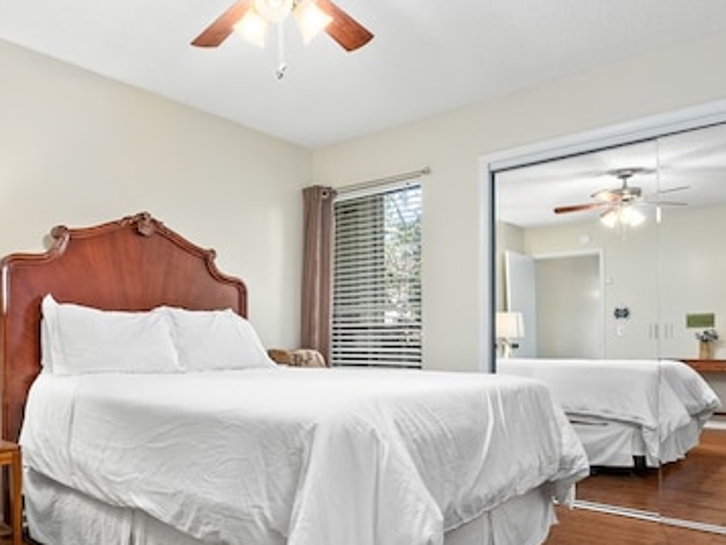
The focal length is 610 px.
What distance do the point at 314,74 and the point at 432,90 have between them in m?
0.81

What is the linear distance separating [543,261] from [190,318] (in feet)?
7.79

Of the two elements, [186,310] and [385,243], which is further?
[385,243]

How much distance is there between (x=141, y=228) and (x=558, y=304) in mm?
2751

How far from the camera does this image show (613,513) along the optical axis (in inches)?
142

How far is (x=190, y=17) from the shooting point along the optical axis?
311cm

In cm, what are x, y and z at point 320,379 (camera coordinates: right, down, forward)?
(-20, 50, 276)

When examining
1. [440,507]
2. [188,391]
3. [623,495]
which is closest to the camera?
[440,507]

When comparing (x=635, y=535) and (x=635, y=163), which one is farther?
(x=635, y=163)

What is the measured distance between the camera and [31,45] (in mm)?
3301

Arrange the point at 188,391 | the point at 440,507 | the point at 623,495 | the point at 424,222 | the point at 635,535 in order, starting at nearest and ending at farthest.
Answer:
the point at 440,507
the point at 188,391
the point at 635,535
the point at 623,495
the point at 424,222

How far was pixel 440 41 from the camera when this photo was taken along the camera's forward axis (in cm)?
349

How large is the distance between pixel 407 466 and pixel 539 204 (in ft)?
9.55

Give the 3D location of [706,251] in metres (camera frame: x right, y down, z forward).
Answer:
(1.89, -0.10, 3.65)

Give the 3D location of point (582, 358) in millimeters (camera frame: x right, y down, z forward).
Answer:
(1402, 577, 4079)

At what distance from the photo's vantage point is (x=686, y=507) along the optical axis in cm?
352

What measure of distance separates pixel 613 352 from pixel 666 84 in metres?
1.55

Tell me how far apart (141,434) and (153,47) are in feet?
7.28

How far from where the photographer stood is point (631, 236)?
3.90 m

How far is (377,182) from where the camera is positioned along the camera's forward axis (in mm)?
4800

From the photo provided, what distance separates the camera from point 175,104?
4125mm

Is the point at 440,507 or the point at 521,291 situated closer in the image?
the point at 440,507

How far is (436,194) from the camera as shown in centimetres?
450
